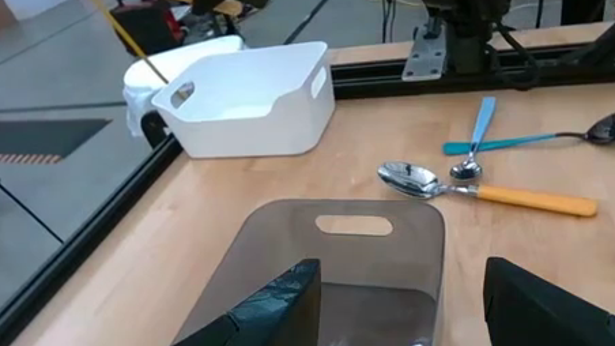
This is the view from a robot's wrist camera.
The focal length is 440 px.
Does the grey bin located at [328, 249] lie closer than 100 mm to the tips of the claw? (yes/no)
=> no
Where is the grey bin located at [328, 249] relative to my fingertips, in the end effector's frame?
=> 33 mm left, 89 mm down, 207 mm forward
